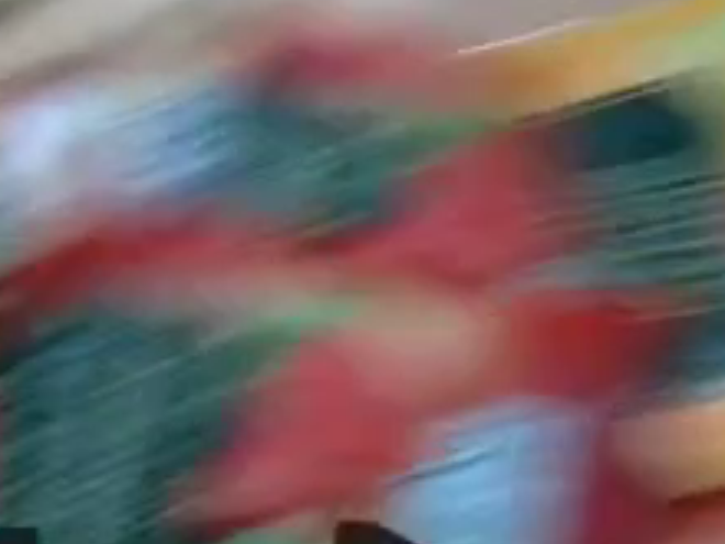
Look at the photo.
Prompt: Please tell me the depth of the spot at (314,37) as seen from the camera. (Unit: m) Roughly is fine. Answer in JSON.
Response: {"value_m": 0.17}

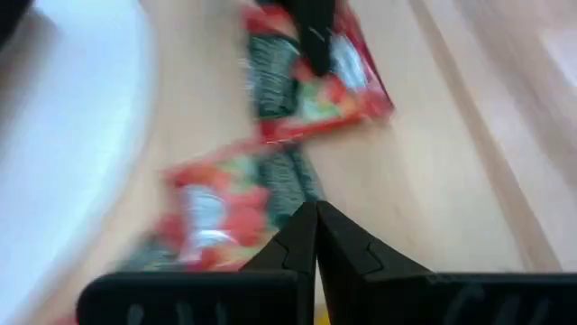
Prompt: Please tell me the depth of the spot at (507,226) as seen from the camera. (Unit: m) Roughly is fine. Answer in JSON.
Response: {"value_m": 0.14}

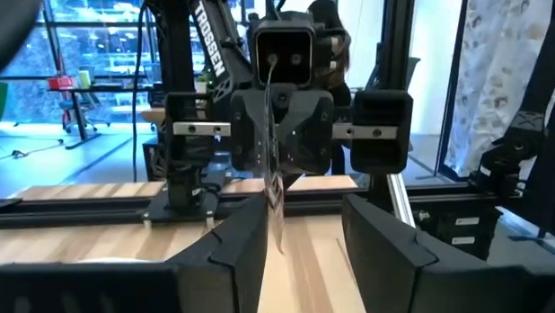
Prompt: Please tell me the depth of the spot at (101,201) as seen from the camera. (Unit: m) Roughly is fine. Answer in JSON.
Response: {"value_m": 0.56}

